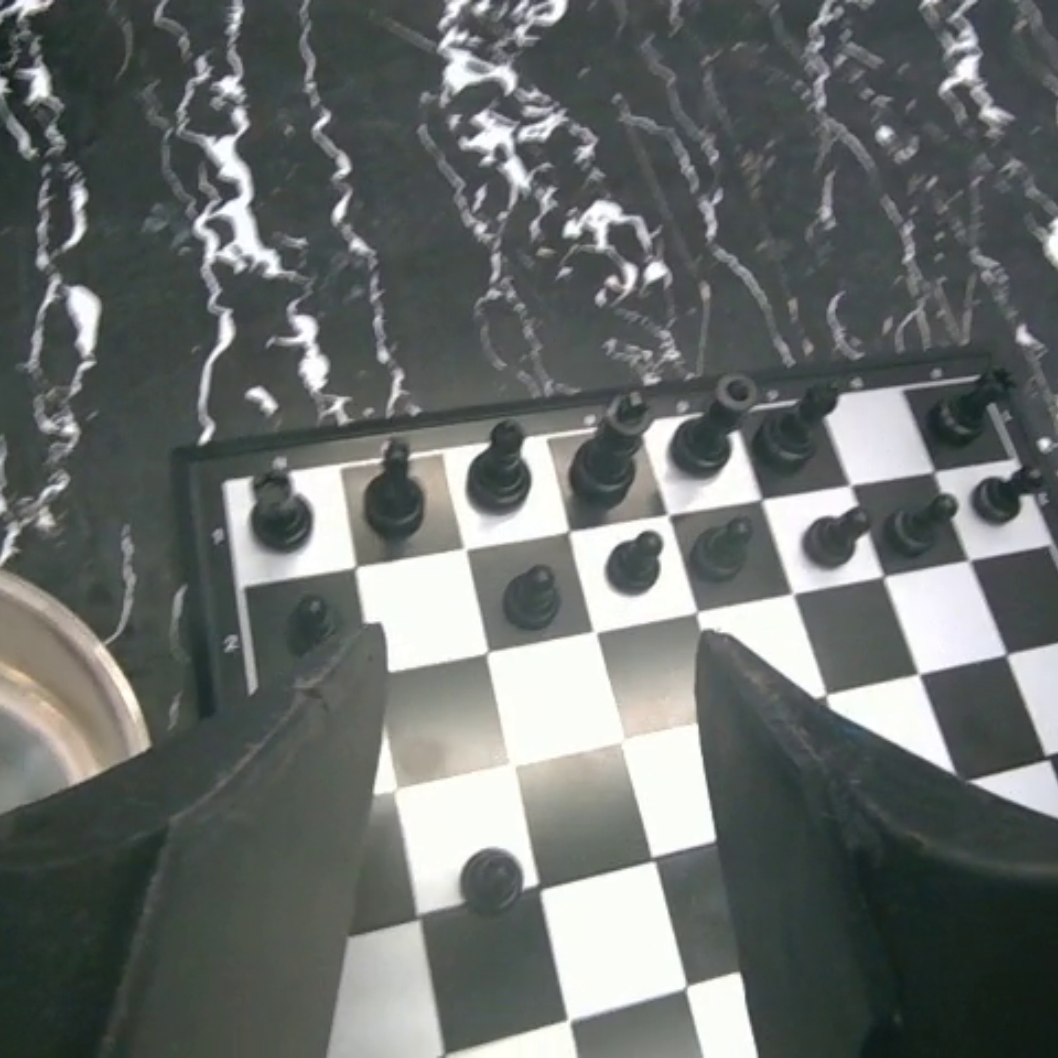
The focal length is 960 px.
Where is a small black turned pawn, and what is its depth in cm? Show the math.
Pixel: (915, 527)
Edge pixels: (893, 549), (949, 493)
Span in the image = sqrt((949 - 893)^2 + (549 - 493)^2) = 79 px
Real span: about 2.5 cm
Distance = focal length * real span / span in the image = 960 * 2.5 / 79 = 30.4 cm
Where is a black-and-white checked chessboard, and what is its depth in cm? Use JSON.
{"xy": [955, 644], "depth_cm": 29.3}
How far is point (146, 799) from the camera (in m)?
0.081
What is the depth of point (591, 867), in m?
0.252
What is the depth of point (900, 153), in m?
0.391
